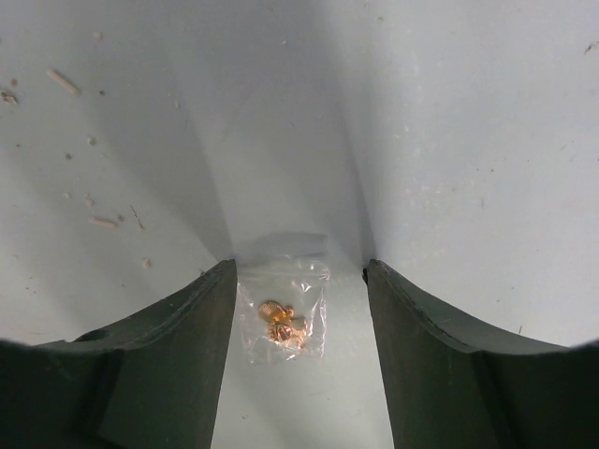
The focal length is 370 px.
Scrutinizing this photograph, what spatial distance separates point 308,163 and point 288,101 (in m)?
0.02

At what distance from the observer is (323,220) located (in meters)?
0.14

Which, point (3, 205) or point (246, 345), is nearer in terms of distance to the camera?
point (3, 205)

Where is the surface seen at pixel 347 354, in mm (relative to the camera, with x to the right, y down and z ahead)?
(21, 61, 177)

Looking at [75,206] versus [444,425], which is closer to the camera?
[444,425]

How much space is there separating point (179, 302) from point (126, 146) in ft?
0.21

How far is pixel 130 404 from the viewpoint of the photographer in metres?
0.06

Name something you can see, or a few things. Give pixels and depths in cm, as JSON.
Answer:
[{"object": "small bag", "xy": [283, 321], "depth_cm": 16.7}]

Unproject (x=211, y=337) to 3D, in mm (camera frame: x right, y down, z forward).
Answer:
(-28, 33, 109)

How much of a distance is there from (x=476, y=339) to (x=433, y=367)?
0.01 m

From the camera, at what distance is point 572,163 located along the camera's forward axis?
12.7 cm

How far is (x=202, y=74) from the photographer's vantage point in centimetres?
11.5

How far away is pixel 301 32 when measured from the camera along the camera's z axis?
0.356 ft

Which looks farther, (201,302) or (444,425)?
(201,302)

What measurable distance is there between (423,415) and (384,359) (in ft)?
0.13

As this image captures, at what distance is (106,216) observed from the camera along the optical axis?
0.464 feet

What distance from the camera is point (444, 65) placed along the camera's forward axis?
11.2 cm

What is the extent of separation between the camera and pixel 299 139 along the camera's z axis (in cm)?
12.5
